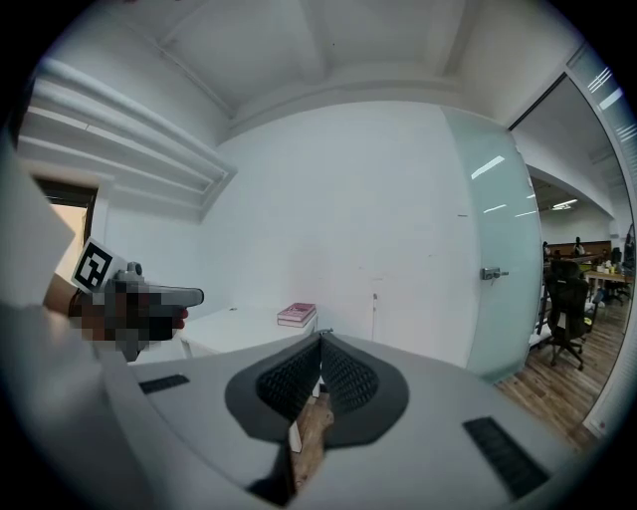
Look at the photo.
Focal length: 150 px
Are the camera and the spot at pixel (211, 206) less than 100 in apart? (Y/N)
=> Y.
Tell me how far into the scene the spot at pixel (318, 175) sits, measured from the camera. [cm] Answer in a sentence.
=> Looking through the camera, the spot at pixel (318, 175) is about 107.2 cm away.
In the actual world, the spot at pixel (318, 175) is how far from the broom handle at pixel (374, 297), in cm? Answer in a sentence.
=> Measured in 3D, the distance from the spot at pixel (318, 175) to the broom handle at pixel (374, 297) is 99.0 cm.
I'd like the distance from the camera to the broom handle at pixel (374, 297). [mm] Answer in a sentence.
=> The broom handle at pixel (374, 297) has a depth from the camera of 985 mm.
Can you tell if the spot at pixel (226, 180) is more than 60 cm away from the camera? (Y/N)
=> Y.
